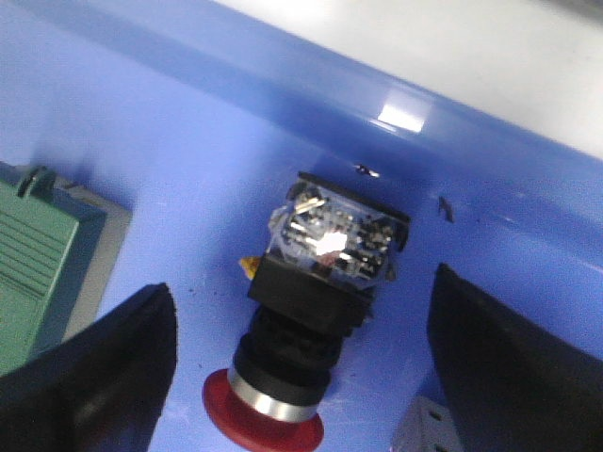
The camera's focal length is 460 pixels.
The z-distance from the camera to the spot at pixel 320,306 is 4.9 inches.
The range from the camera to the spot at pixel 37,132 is 6.8 inches.
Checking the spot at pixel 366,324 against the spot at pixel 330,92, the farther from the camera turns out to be the spot at pixel 366,324.
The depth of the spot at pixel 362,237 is 4.9 inches.
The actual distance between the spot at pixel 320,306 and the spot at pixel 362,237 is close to 0.9 inches.
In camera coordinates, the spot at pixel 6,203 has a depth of 5.7 inches.
